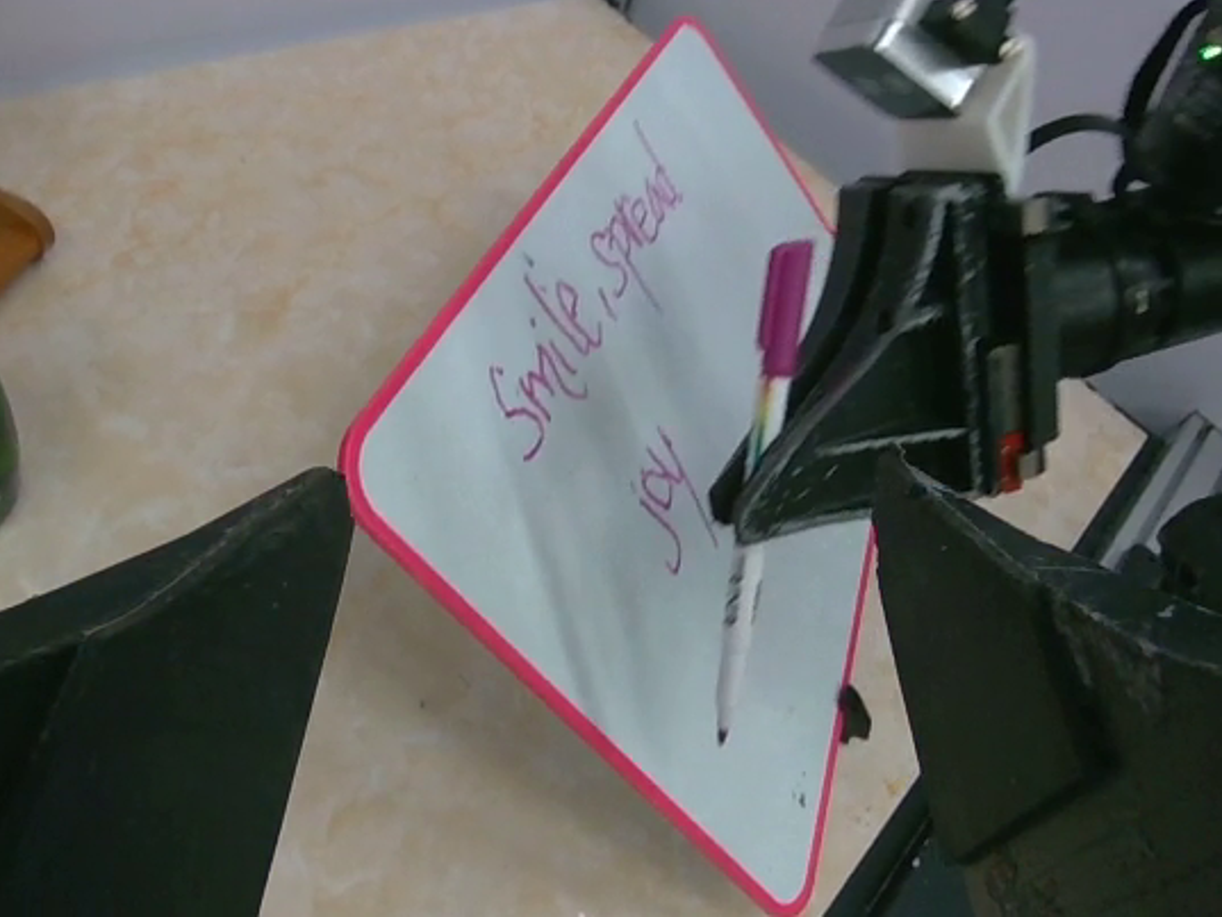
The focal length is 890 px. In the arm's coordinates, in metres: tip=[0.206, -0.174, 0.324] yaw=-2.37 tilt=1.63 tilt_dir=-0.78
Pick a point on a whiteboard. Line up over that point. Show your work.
Whiteboard: at (533, 463)
Where the gripper would land: (399, 915)
Error right in the image ~ 0.015 m
Error up in the image ~ 0.124 m
Image right, in the arm's axes = (cos(yaw), sin(yaw)) = (cos(-2.37), sin(-2.37)) = (-0.717, -0.697)
Image up, in the arm's axes = (-sin(yaw), cos(yaw)) = (0.697, -0.717)
Move = error right * image right + error up * image up = 0.015 * (-0.717, -0.697) + 0.124 * (0.697, -0.717) = (0.076, -0.099) m
Target = tip + move = (0.206, -0.174) + (0.076, -0.099) = (0.282, -0.273) m
Length of the move = sqrt(0.076**2 + (-0.099)**2) = 0.125 m
Lined up to begin with (within 0.02 m)? 0.125 >= 0.02, so no
